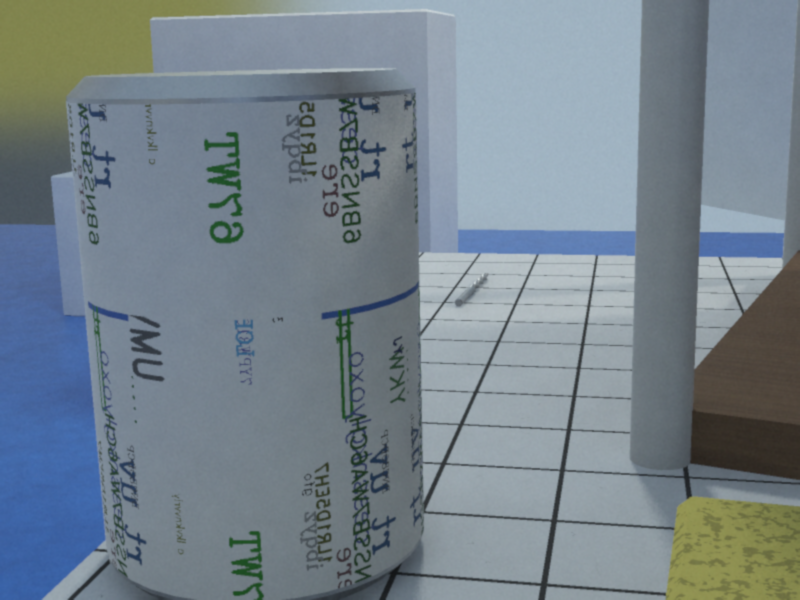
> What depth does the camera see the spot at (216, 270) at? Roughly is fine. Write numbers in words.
twenty centimetres
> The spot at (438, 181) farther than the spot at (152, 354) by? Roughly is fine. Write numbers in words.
one hundred eighty-eight centimetres
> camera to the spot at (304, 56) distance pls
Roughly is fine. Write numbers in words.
one hundred ninety-nine centimetres
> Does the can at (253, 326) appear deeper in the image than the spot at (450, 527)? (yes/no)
no
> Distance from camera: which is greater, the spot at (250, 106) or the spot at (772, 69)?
the spot at (772, 69)
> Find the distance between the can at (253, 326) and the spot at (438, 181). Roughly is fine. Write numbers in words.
one hundred ninety centimetres
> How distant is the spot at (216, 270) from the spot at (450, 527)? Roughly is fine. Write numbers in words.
ten centimetres
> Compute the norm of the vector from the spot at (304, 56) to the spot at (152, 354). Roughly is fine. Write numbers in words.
one hundred eighty-five centimetres
